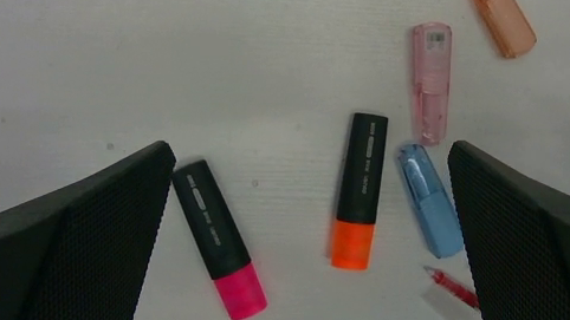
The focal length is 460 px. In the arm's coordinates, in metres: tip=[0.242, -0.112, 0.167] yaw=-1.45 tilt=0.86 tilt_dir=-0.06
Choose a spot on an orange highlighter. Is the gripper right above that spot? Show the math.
Orange highlighter: pixel (357, 189)
Going straight down, the gripper lands at: (266, 133)
Error right in the image ≈ 0.059 m
Error up in the image ≈ -0.037 m
Image right, in the arm's axes = (cos(yaw), sin(yaw)) = (cos(-1.45), sin(-1.45)) = (0.121, -0.993)
Image up, in the arm's axes = (-sin(yaw), cos(yaw)) = (0.993, 0.121)
Move = error right × image right + error up × image up = 0.059 × (0.121, -0.993) + (-0.037) × (0.993, 0.121) = (-0.030, -0.063) m
Target = tip + move = (0.242, -0.112) + (-0.030, -0.063) = (0.212, -0.175) m
Length of the move = √((-0.030)² + (-0.063)²) = 0.070 m
Lined up (within 0.02 m)? 0.070 ≥ 0.02, so no
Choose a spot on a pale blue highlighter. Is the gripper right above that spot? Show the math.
Pale blue highlighter: pixel (431, 200)
Going straight down, the gripper lands at: (266, 133)
Error right in the image ≈ 0.111 m
Error up in the image ≈ -0.048 m
Image right, in the arm's axes = (cos(yaw), sin(yaw)) = (cos(-1.45), sin(-1.45)) = (0.121, -0.993)
Image up, in the arm's axes = (-sin(yaw), cos(yaw)) = (0.993, 0.121)
Move = error right × image right + error up × image up = 0.111 × (0.121, -0.993) + (-0.048) × (0.993, 0.121) = (-0.034, -0.116) m
Target = tip + move = (0.242, -0.112) + (-0.034, -0.116) = (0.208, -0.228) m
Length of the move = √((-0.034)² + (-0.116)²) = 0.121 m
Lined up (within 0.02 m)? 0.121 ≥ 0.02, so no
